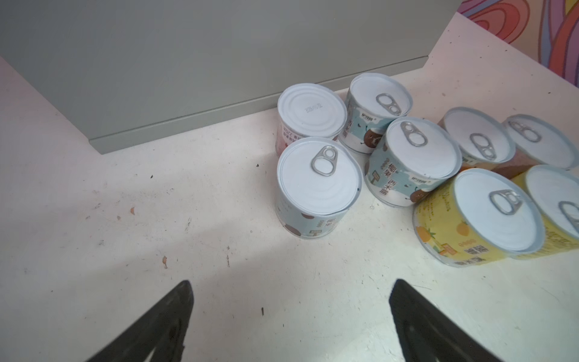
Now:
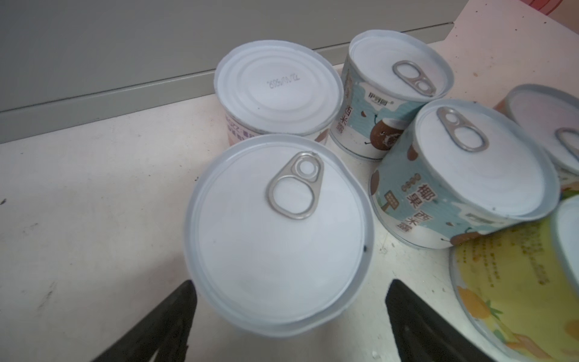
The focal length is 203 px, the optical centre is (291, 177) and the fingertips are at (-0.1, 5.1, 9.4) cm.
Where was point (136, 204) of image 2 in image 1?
[225, 179]
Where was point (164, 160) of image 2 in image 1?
[236, 154]
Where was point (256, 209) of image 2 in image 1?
[307, 171]
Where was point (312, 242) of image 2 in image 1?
[334, 185]
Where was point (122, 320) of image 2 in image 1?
[229, 237]
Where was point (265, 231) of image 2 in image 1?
[312, 180]
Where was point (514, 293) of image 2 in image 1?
[439, 220]
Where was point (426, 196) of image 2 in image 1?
[392, 170]
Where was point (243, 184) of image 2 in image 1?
[299, 160]
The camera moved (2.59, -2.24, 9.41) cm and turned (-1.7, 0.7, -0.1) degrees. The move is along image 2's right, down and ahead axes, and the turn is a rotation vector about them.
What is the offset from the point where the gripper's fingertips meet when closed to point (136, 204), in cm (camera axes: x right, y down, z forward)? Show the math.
Match in image 1: (225, 179)
Lens distortion: small
With the camera's turn undone = (225, 179) rotated by (1.7, -0.7, 0.1) degrees = (222, 173)
Disparity in x = 222 - 136 = 86 px
Pixels from centre = 222 - 291 = -69 px
Depth = (focal length * move right - pixels from centre * move ahead) / disparity = (203 * 2.59 - (-69) * 9.41) / 86 = (525.77 - (-649.29)) / 86 = 1175.06 / 86 = 13.7 cm
Right of the camera = (x - centre x) * depth / focal length = (136 - 291) * 13.7 / 203 = -10.5 cm
Down from the camera = (y - centre y) * depth / focal length = (204 - 177) * 13.7 / 203 = 1.8 cm
Offset = (right, down, depth) - fingertips = (-10.5, 1.8, 13.7) - (-0.1, 5.1, 9.4) = (-10.4, -3.3, 4.3) cm
Between the fingers? no
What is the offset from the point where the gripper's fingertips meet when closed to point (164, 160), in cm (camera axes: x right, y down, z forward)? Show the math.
Match in image 1: (236, 154)
Lens distortion: small
With the camera's turn undone = (236, 154) rotated by (1.7, -0.7, 0.1) degrees = (233, 148)
Disparity in x = 233 - 164 = 69 px
Pixels from centre = 233 - 291 = -58 px
Depth = (focal length * move right - pixels from centre * move ahead) / disparity = (203 * 2.59 - (-58) * 9.41) / 69 = (525.77 - (-545.78)) / 69 = 1071.55 / 69 = 15.5 cm
Right of the camera = (x - centre x) * depth / focal length = (164 - 291) * 15.5 / 203 = -9.7 cm
Down from the camera = (y - centre y) * depth / focal length = (160 - 177) * 15.5 / 203 = -1.3 cm
Offset = (right, down, depth) - fingertips = (-9.7, -1.3, 15.5) - (-0.1, 5.1, 9.4) = (-9.6, -6.4, 6.1) cm
Between the fingers? no
